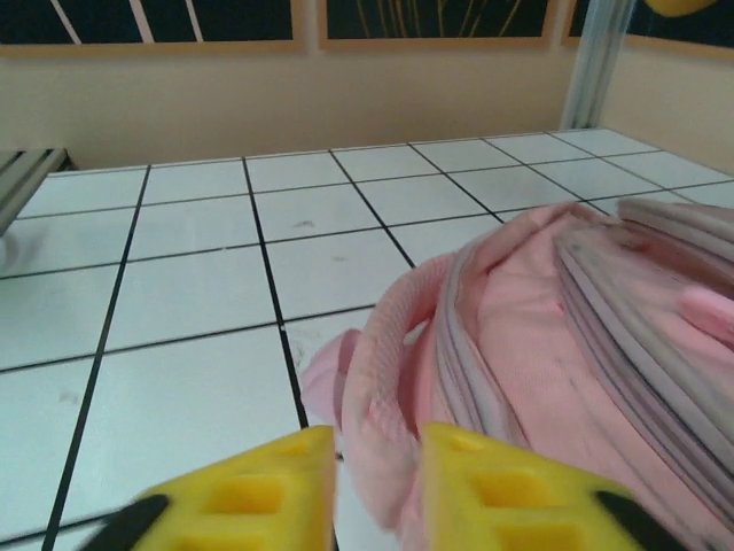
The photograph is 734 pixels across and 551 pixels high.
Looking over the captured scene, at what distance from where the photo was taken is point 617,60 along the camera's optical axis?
642mm

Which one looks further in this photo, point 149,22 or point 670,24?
point 670,24

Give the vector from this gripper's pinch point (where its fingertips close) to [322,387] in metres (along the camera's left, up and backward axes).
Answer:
(0.024, -0.019, -0.134)

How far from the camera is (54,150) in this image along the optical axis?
523 mm

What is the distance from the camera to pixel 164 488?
6.7cm

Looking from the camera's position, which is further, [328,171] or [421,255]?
[328,171]

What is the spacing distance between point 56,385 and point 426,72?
554mm

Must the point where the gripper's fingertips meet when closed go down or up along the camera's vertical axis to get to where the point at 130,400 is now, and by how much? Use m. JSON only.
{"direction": "down", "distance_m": 0.024}

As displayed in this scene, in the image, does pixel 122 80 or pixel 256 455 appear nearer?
pixel 256 455

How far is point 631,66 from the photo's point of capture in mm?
621

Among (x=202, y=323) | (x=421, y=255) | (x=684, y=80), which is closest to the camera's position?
(x=202, y=323)

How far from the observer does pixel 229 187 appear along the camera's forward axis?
1.454 feet

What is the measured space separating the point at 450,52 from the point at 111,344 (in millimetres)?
549

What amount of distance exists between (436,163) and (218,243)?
10.55 inches

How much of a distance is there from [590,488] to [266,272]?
0.903ft

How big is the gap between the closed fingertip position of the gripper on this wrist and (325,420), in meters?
0.126

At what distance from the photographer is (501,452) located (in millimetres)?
75

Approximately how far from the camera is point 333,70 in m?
0.569

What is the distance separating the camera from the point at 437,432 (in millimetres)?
84

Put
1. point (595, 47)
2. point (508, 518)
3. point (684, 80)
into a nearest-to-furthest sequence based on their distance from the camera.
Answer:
point (508, 518), point (684, 80), point (595, 47)

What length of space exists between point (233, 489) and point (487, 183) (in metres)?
0.434

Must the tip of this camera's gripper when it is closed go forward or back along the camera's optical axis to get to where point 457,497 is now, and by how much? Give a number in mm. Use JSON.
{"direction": "back", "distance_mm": 31}

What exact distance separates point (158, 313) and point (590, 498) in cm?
26.8

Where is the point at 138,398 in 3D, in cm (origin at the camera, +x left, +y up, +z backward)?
(11.2, -5.8, -22.1)

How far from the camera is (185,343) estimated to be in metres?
0.255

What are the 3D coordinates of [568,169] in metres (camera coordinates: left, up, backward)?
(-0.222, 0.122, -0.496)

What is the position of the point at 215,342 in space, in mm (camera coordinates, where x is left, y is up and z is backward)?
(86, -35, -256)
